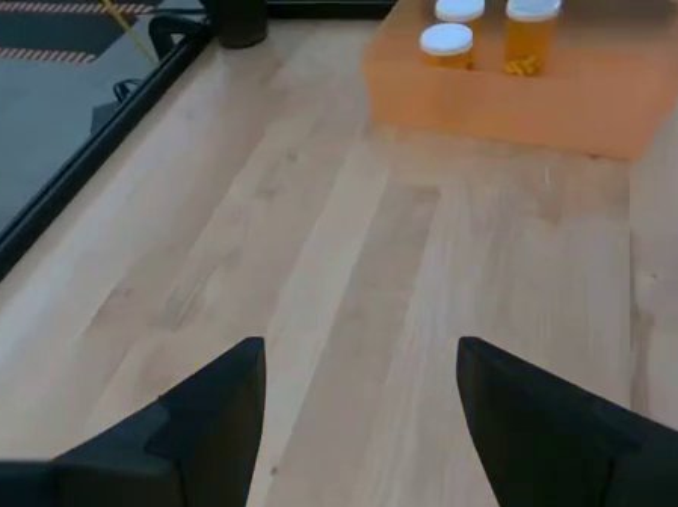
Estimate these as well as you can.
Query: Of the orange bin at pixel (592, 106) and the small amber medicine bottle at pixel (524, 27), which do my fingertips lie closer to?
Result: The orange bin.
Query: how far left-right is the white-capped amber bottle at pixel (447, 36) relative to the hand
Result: 10.1 centimeters to the right.
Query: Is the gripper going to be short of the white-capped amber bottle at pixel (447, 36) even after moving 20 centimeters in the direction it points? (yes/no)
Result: Yes.
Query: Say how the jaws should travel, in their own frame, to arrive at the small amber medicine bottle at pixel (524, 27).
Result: 17.2 centimeters to the right; 11.6 centimeters up; 38.9 centimeters forward.
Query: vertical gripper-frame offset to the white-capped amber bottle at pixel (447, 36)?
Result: 10.7 centimeters up.
